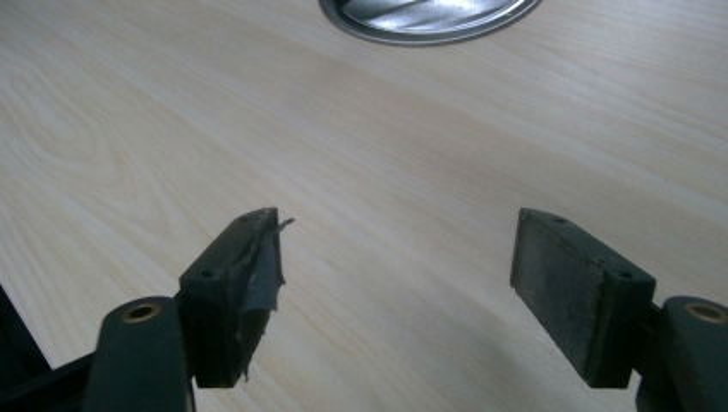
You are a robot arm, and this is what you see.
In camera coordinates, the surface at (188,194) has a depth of 176 mm.
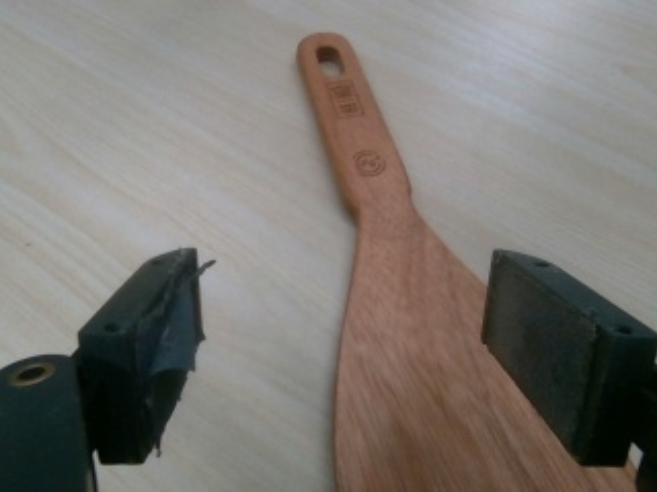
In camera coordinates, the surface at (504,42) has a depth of 210 mm.
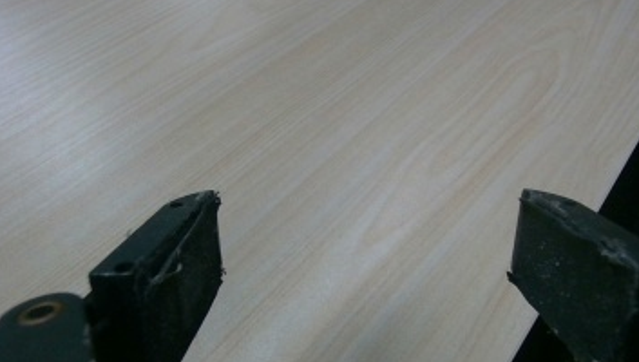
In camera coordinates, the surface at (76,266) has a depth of 161 mm.
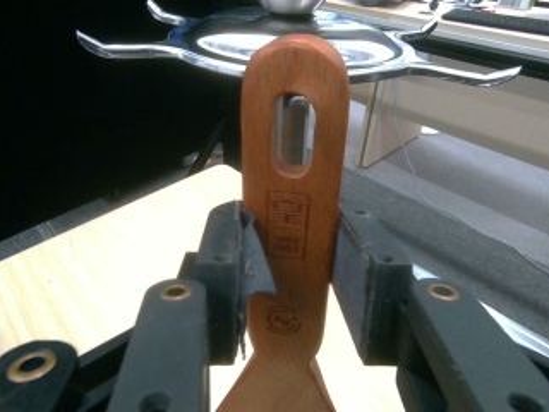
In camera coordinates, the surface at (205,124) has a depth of 1323 mm.
